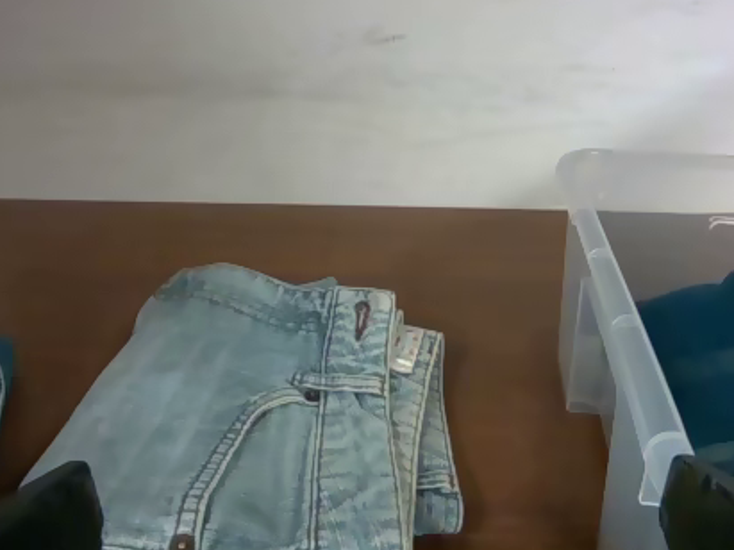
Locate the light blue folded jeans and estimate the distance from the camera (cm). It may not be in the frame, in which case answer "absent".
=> (266, 436), 29.4cm
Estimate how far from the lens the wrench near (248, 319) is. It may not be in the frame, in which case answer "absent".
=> absent
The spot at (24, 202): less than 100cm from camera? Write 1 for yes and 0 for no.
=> 1
